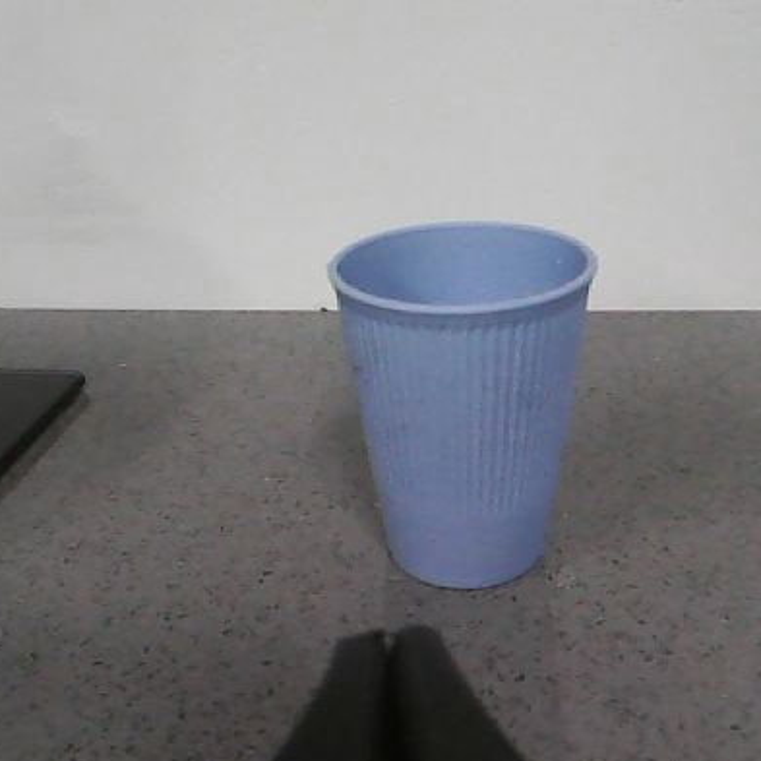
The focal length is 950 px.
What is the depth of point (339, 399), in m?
0.454
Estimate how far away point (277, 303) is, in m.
0.558
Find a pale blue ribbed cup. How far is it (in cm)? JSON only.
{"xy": [463, 314], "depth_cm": 25.8}
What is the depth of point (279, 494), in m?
0.382
